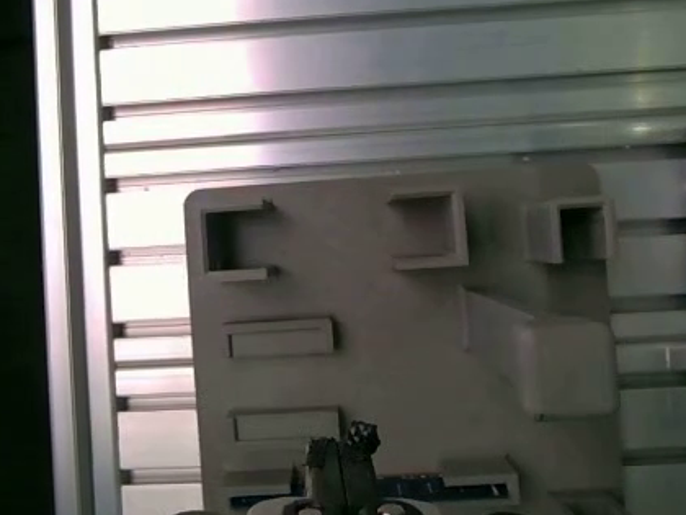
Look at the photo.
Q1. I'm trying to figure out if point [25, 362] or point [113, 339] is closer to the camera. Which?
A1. Point [113, 339].

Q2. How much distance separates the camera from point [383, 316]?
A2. Around 34.3 centimeters.

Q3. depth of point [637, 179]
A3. Around 34.8 centimeters.

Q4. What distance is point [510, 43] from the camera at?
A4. Around 34.5 centimeters.

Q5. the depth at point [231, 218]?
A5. Around 34.1 centimeters.

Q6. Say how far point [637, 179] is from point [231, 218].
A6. Around 21.5 centimeters.

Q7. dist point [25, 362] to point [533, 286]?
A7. Around 105.3 centimeters.

